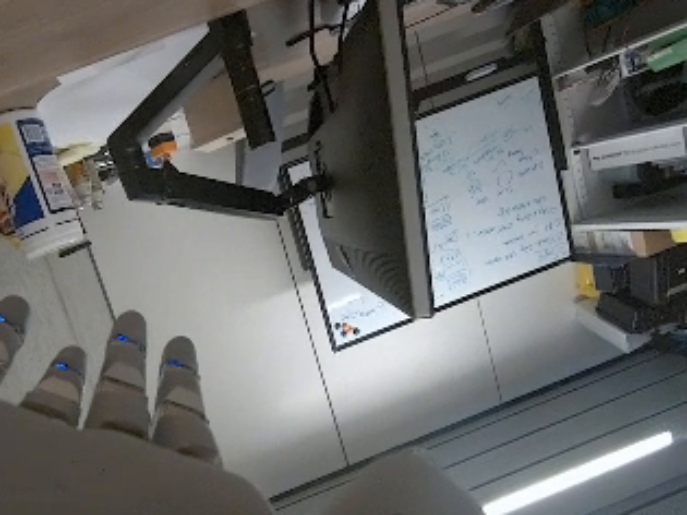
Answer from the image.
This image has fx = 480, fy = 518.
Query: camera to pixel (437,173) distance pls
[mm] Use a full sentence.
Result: Pixel (437,173) appears at a camera distance of 2255 millimeters.
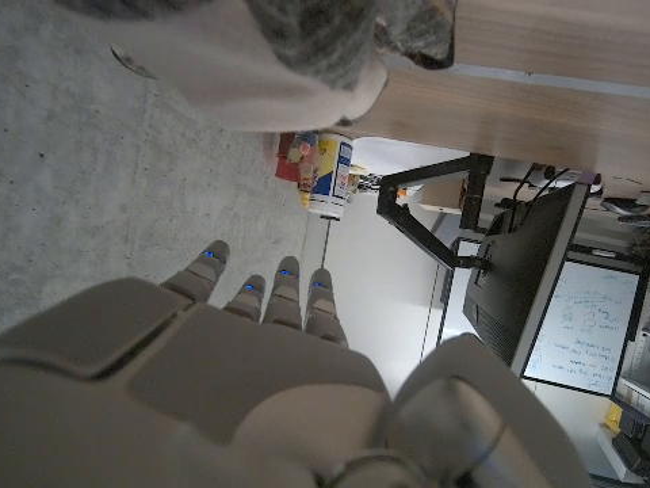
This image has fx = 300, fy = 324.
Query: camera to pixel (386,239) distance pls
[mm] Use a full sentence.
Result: Pixel (386,239) appears at a camera distance of 2230 millimeters.
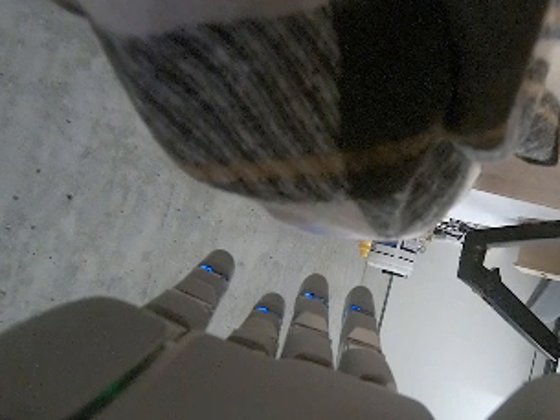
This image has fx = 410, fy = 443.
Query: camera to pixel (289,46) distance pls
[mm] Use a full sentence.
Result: Pixel (289,46) appears at a camera distance of 81 millimeters.
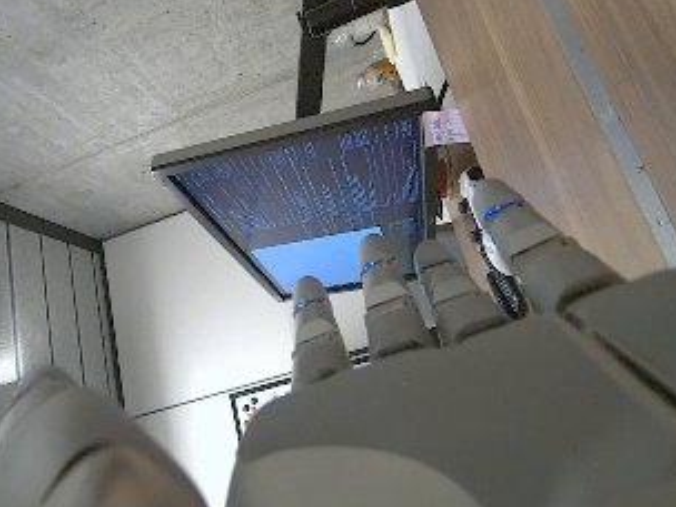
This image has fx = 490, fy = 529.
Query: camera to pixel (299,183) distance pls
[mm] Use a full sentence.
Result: Pixel (299,183) appears at a camera distance of 700 millimeters.
